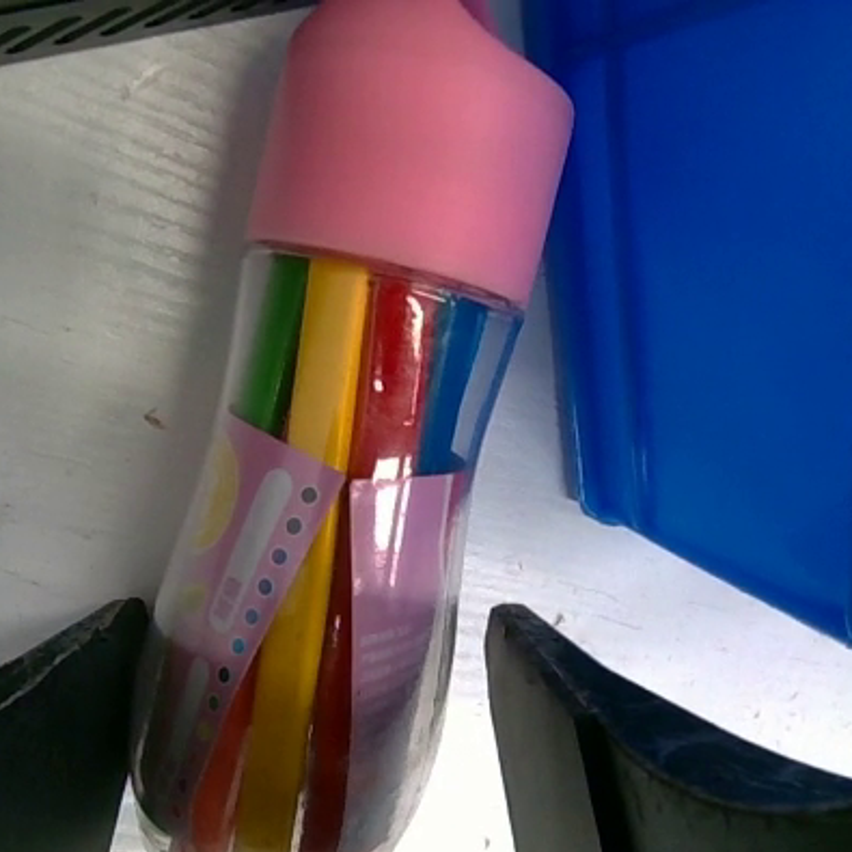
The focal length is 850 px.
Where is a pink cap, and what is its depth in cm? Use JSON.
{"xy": [415, 152], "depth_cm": 11.0}
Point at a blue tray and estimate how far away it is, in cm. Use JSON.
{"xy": [803, 225], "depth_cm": 9.7}
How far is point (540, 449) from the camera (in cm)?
16.7
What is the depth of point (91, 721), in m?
0.121
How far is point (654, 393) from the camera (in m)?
0.139
